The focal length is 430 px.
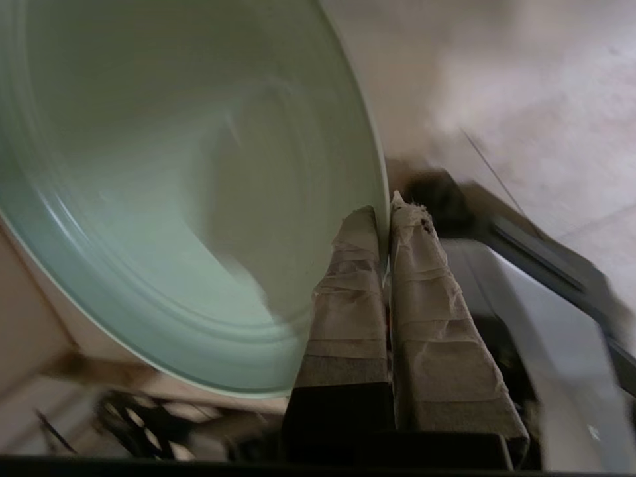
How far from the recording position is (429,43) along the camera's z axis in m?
0.582

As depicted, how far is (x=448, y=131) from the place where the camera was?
62.4cm

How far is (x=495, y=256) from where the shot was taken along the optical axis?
1.385 ft

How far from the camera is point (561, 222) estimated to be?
61.0cm

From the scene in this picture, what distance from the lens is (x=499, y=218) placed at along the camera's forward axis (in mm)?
472

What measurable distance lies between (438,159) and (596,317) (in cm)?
32.7

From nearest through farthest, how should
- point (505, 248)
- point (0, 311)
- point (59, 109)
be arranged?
point (59, 109) → point (505, 248) → point (0, 311)

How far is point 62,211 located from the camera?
0.194 m

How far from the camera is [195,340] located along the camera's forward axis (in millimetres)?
189

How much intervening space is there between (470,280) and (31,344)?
5.184 ft

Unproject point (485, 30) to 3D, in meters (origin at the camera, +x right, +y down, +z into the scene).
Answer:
(0.217, -0.268, 0.537)

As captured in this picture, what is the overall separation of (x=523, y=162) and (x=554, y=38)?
0.540 feet

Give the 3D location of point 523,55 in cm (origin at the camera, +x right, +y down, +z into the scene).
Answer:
(26.2, -23.2, 52.7)

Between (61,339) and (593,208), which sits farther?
(61,339)

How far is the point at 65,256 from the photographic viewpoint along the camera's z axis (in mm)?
195

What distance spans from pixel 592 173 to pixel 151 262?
0.584 meters

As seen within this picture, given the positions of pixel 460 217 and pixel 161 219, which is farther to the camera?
pixel 460 217

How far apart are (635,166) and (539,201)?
0.126 m

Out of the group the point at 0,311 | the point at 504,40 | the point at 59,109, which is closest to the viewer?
the point at 59,109

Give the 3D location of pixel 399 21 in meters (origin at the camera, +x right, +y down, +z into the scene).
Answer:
(0.115, -0.302, 0.591)

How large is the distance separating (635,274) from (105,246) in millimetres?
685

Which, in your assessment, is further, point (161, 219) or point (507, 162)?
point (507, 162)

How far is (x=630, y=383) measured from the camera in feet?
1.440
